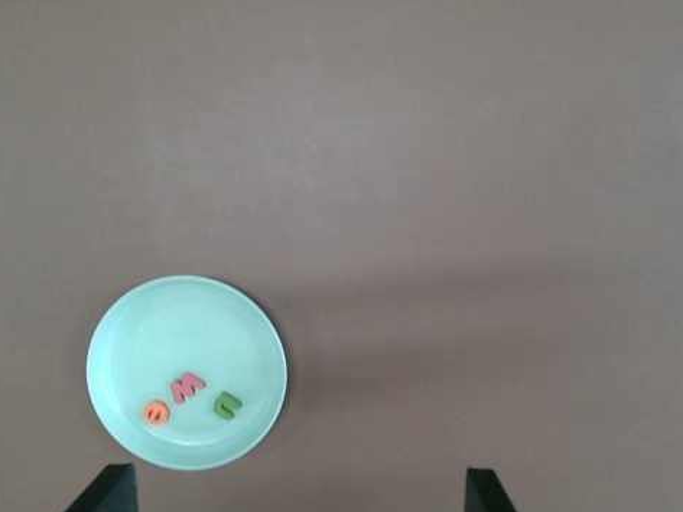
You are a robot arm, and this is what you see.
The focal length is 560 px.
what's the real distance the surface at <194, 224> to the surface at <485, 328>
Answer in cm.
31.6 cm

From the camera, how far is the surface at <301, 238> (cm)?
56.6 cm

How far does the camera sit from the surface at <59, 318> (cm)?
56.9 cm

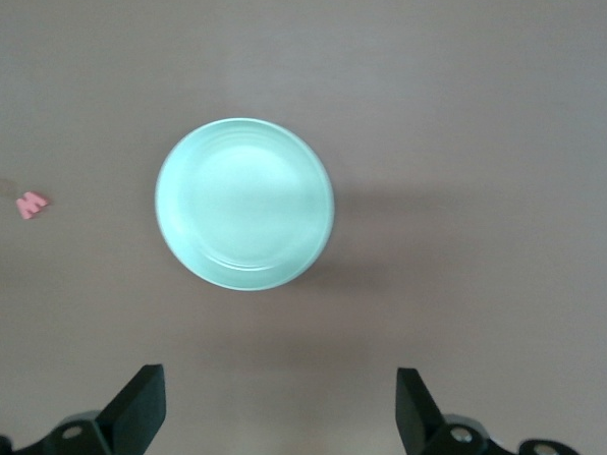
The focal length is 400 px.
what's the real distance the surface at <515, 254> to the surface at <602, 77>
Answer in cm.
21.1 cm

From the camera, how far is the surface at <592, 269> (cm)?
46.5 cm

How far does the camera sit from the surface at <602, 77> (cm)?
41.6 cm

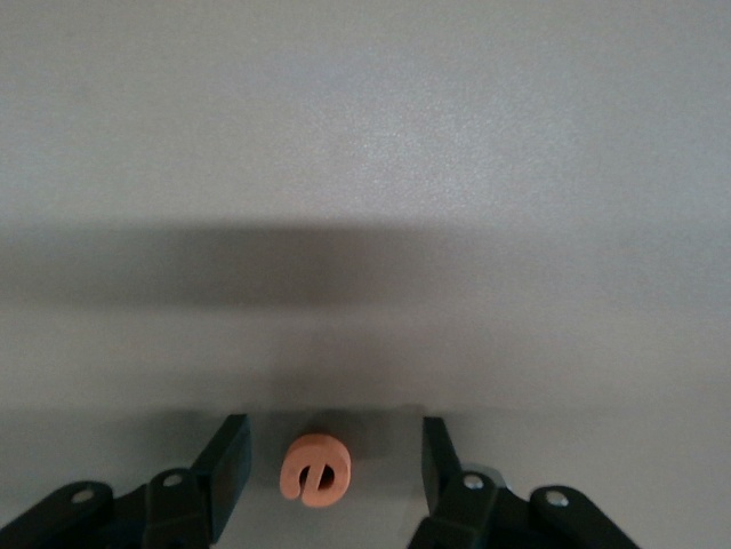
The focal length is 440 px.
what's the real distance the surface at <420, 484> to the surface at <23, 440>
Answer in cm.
14.9 cm

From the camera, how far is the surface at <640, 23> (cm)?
14.6 cm

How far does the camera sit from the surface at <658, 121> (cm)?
15.1 cm

